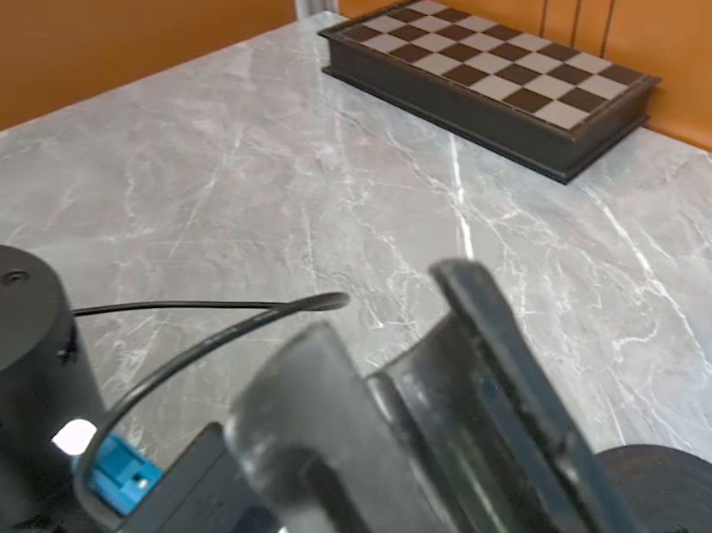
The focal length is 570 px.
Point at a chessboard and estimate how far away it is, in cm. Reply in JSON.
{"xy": [576, 99], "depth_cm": 50.7}
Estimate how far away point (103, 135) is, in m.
0.521
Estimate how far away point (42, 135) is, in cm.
51.9
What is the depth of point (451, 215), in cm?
45.1
